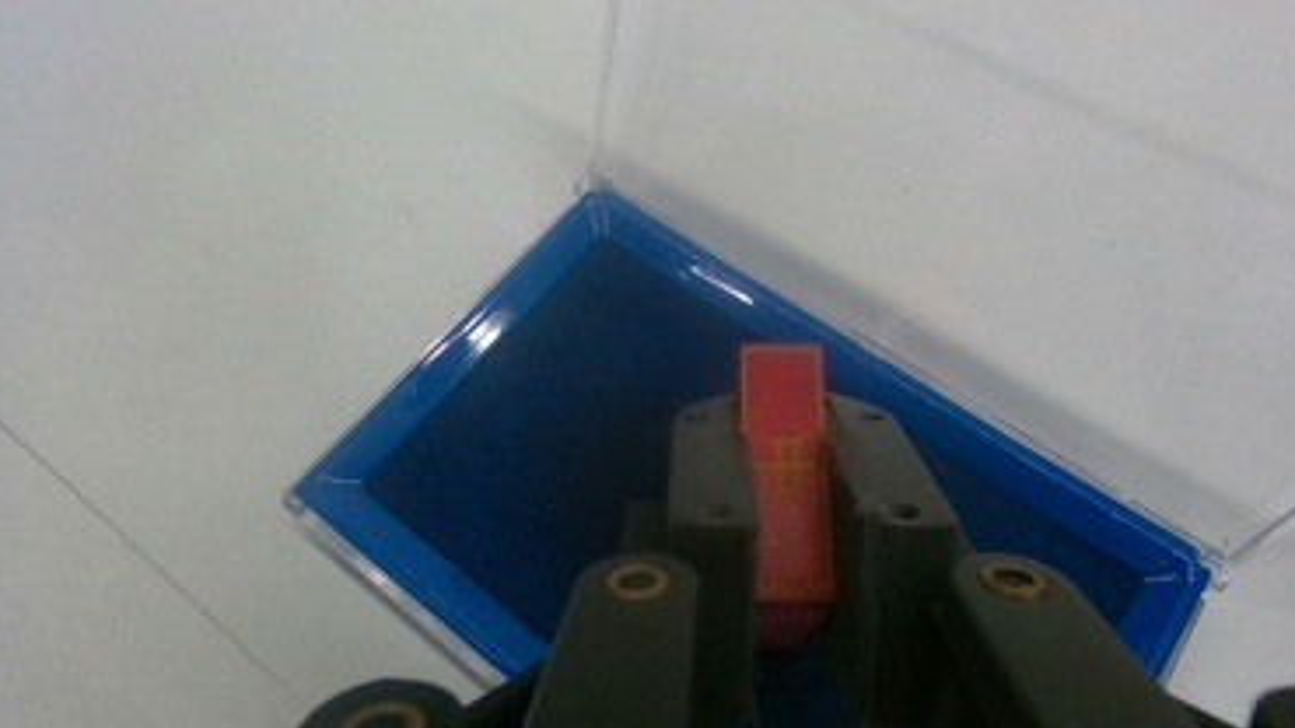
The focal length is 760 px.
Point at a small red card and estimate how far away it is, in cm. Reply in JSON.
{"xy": [782, 467], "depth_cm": 9.4}
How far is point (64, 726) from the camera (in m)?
0.131
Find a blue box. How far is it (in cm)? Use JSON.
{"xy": [498, 421], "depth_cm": 13.7}
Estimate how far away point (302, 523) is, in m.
0.145
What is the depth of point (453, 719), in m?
0.058
